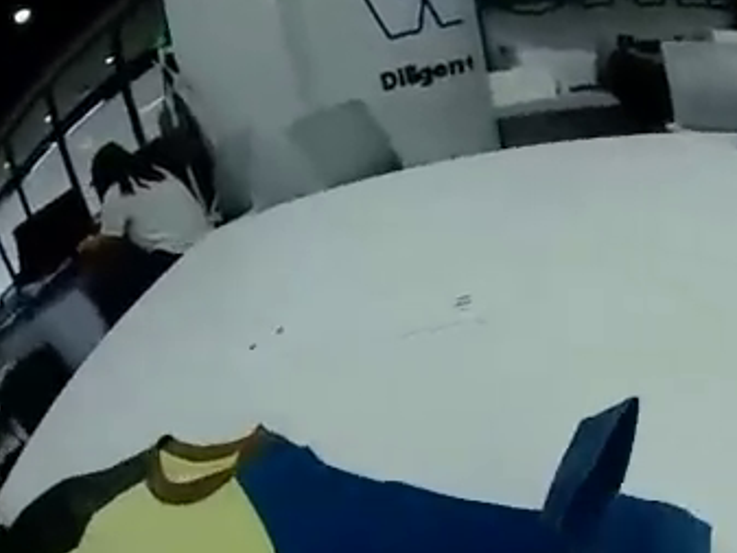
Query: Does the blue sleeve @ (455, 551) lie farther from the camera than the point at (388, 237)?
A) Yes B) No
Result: B)
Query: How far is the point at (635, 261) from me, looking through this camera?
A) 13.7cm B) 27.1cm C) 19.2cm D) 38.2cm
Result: D)
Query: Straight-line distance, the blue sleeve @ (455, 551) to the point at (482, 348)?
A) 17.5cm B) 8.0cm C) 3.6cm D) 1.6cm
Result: A)
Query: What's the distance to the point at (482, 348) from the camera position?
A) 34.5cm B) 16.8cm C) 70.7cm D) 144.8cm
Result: A)
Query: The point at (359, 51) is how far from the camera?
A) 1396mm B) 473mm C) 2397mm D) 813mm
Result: C)
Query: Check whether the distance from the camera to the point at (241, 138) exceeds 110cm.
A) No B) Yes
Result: B)
